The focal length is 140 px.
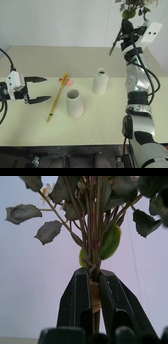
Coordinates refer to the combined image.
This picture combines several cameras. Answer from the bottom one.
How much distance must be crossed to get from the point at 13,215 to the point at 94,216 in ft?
0.263

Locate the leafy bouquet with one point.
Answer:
(92, 228)

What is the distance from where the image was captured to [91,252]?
10.4cm

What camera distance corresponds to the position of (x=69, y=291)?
0.071 metres

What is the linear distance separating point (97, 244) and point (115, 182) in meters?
0.045

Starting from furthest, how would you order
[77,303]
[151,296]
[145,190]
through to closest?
[151,296], [145,190], [77,303]

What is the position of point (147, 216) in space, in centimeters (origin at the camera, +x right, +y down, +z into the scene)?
(5.3, -3.6, 11.5)

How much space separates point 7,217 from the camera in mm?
129

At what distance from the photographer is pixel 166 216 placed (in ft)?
0.299

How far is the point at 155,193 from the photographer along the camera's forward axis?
0.086m

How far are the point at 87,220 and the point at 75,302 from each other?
0.215 ft

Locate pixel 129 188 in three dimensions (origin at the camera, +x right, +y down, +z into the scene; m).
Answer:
(0.031, -0.049, 0.093)

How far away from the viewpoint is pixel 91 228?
0.333 feet

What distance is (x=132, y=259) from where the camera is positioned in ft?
1.795

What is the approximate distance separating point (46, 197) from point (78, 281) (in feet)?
0.330

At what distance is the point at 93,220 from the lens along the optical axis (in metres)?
0.100

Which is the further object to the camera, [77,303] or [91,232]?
[91,232]

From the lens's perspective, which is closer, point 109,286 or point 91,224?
point 109,286
